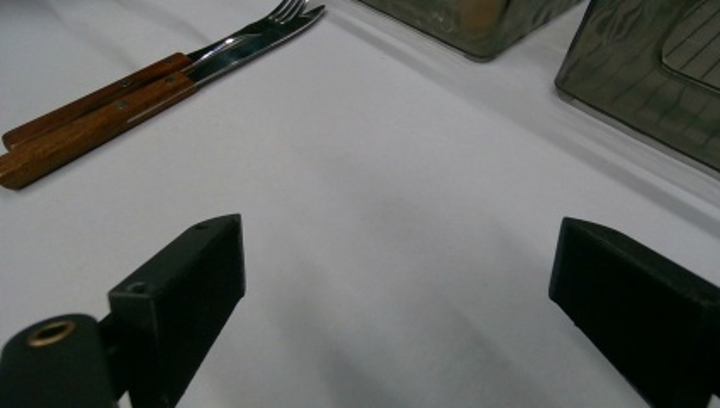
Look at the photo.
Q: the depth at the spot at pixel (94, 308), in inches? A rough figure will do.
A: 5 inches
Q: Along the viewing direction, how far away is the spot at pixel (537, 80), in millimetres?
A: 199 millimetres
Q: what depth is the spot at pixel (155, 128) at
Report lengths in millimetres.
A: 194 millimetres
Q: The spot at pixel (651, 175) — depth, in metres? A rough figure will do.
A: 0.16 metres
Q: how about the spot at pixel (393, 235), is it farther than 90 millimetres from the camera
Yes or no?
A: Yes
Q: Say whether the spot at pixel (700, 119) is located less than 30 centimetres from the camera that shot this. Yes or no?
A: Yes
